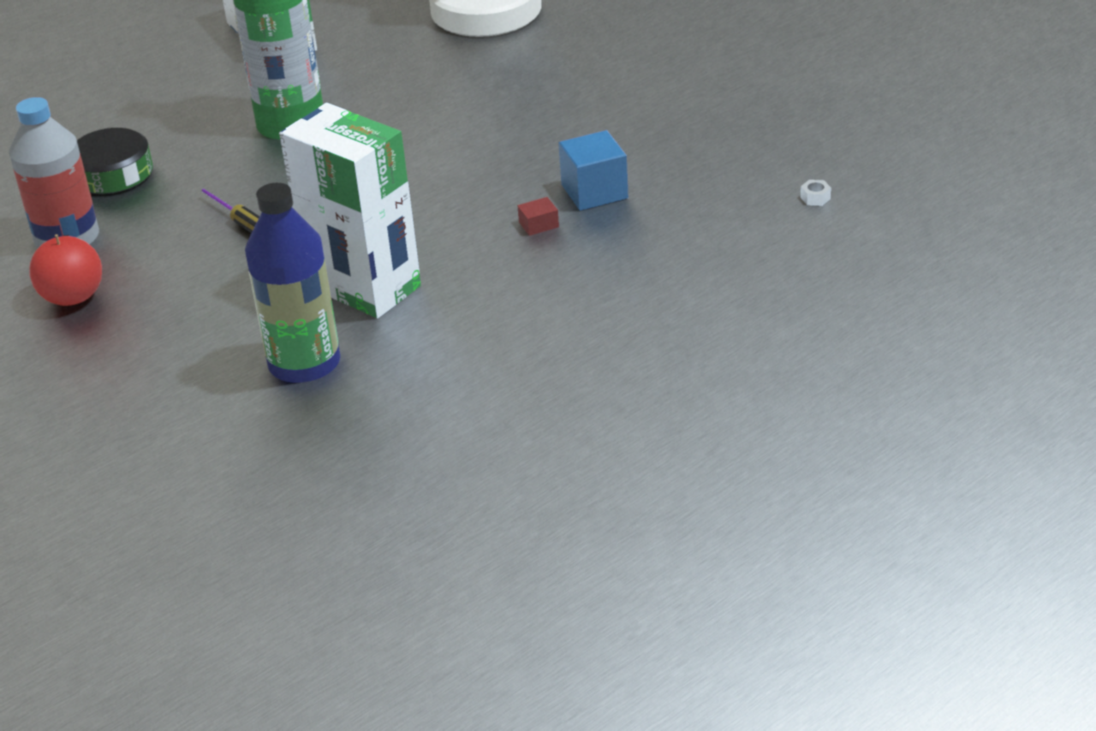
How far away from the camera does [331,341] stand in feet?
5.49

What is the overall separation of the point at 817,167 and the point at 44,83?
0.89 m

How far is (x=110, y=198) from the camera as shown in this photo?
1.94 m

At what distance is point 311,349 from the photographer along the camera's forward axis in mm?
1658

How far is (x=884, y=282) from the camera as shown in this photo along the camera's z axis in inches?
68.62

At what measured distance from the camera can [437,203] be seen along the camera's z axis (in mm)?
1894

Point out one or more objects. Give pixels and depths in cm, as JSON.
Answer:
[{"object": "can", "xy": [115, 159], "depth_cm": 193.2}, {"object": "block", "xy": [538, 216], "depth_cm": 182.9}]

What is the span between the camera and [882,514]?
58.96 inches

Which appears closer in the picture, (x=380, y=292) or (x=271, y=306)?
(x=271, y=306)

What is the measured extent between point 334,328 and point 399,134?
0.602ft

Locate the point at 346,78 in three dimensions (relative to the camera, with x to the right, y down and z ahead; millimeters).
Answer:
(-228, -325, 2107)

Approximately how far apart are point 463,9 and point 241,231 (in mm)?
440

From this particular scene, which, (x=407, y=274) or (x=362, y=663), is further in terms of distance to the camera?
(x=407, y=274)

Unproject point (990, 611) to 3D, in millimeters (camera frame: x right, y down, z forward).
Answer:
(334, 186, 1408)

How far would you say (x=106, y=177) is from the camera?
6.324ft

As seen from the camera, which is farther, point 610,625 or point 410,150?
point 410,150

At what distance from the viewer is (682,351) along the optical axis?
5.510 ft

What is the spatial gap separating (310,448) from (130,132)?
541mm
